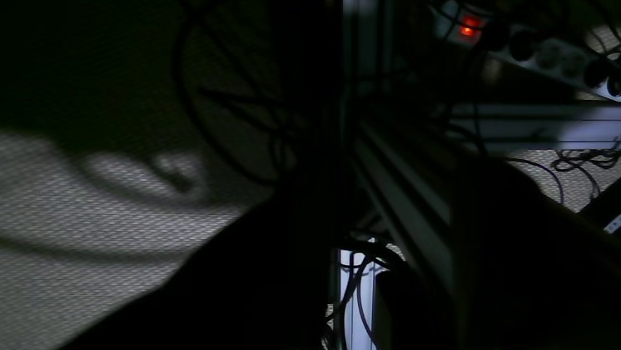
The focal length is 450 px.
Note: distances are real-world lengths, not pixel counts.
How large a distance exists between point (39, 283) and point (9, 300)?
47 mm

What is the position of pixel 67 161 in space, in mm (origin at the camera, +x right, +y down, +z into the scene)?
(-270, -12, 587)

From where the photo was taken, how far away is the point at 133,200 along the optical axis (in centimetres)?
59.6

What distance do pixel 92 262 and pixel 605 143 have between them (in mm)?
657

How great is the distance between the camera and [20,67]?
0.559 metres

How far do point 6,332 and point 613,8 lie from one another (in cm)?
86.6

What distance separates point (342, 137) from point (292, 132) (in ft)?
0.240

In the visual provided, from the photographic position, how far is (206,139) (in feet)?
1.872

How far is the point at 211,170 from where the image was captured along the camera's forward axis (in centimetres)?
58.1

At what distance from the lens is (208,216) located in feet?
1.962

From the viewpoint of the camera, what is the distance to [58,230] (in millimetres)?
612

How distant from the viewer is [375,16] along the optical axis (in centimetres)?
47.5

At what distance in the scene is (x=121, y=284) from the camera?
0.630 metres

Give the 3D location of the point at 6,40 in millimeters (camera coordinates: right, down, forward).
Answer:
(-304, -134, 553)

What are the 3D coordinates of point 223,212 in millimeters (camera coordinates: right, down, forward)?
(-103, 49, 596)

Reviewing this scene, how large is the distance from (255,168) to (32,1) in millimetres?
270

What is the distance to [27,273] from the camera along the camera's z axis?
63.1 centimetres

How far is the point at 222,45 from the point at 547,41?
35.5cm
